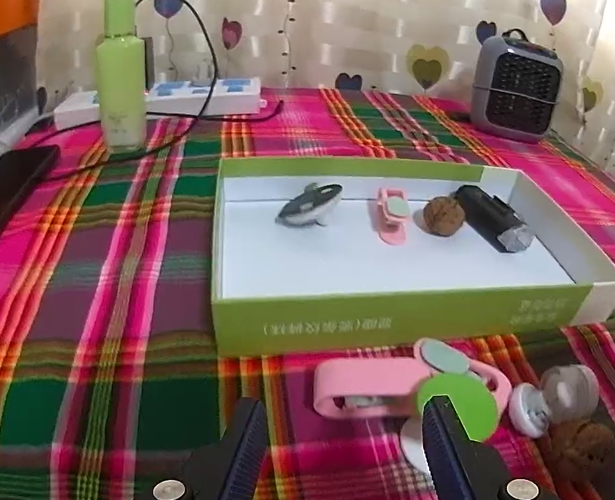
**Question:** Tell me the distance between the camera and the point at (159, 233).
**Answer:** The point at (159, 233) sits about 27.2 centimeters away.

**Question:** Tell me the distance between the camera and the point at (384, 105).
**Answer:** The point at (384, 105) sits about 54.8 centimeters away.

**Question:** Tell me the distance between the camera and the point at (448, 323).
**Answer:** The point at (448, 323) sits about 19.8 centimeters away.

